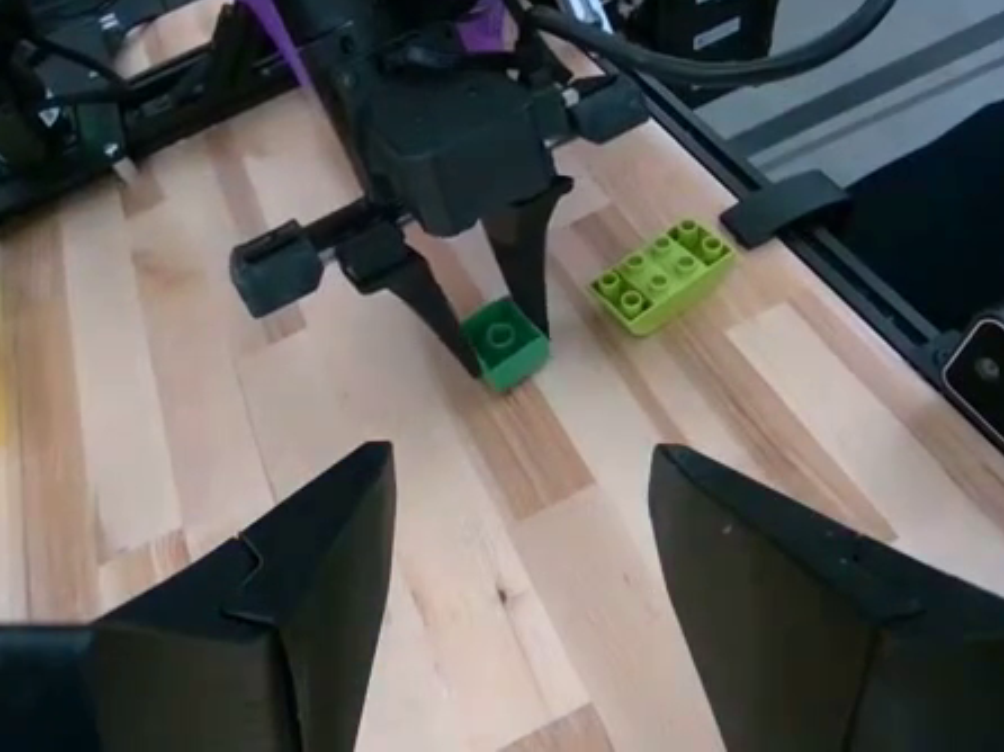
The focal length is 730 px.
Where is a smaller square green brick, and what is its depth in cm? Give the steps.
Position in the image: (507, 338)
Endpoints: (477, 314), (528, 374)
Size in the image = √((528 - 477)² + (374 - 314)²) = 79 px
Actual size ≈ 3.8 cm
Distance from the camera = focal length · actual size / size in the image = 730 · 3.8 / 79 = 35.1 cm
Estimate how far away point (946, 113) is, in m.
1.47
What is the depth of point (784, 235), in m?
0.36
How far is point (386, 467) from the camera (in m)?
0.10
